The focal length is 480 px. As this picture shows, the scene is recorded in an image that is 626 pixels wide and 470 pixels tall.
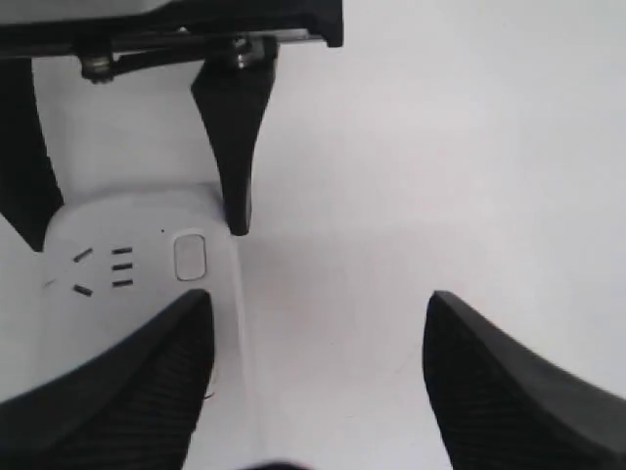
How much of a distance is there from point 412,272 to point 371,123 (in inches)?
3.09

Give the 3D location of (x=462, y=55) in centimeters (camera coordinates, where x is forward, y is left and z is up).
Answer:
(26.1, -8.1, 8.6)

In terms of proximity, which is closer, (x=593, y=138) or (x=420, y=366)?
(x=420, y=366)

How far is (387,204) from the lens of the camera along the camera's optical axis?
226 millimetres

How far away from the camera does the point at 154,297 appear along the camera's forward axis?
7.00 inches

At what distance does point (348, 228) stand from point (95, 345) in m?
0.113

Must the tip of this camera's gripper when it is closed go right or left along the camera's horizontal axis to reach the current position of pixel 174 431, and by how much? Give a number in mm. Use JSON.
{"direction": "left", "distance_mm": 28}

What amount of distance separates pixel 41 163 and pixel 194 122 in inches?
2.92

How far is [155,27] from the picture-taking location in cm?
13.7

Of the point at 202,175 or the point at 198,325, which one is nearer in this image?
the point at 198,325

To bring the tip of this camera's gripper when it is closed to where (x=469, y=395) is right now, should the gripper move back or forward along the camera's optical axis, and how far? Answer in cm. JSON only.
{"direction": "back", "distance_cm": 2.8}

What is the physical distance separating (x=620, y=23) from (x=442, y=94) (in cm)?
11.7

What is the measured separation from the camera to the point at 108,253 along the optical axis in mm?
184

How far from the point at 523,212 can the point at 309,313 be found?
4.36 inches

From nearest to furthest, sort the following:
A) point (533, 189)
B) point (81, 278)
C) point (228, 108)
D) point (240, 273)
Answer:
point (228, 108) → point (81, 278) → point (240, 273) → point (533, 189)

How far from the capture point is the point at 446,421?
10.4cm

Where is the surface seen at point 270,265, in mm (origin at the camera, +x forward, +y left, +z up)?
(212, 18, -22)

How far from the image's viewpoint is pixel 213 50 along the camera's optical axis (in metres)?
0.144

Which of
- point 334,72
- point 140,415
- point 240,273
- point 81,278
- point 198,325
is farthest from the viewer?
point 334,72

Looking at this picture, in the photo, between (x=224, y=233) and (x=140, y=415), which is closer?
(x=140, y=415)

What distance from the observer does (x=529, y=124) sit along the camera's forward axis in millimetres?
245

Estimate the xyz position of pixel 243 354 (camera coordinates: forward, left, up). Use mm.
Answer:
(176, 25, -51)

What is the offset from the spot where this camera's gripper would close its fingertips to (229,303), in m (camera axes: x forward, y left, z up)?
(0.060, 0.032, 0.001)

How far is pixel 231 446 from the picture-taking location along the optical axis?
0.161 m

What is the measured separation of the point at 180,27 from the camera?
0.468 feet

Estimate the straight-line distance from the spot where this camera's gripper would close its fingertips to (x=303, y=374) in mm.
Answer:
81

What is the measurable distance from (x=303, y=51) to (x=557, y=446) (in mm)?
232
